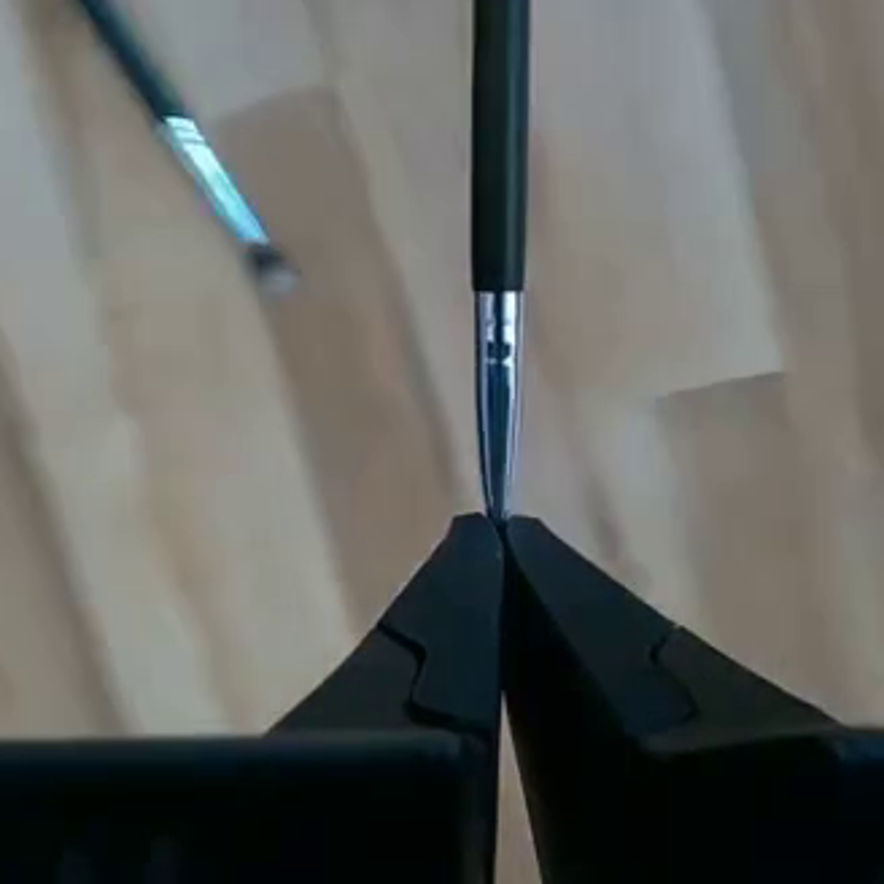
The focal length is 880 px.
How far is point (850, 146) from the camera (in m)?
0.202
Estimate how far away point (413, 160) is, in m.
0.228
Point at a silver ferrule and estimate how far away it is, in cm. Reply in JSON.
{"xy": [179, 130], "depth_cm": 24.2}
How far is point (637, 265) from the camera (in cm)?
22.0
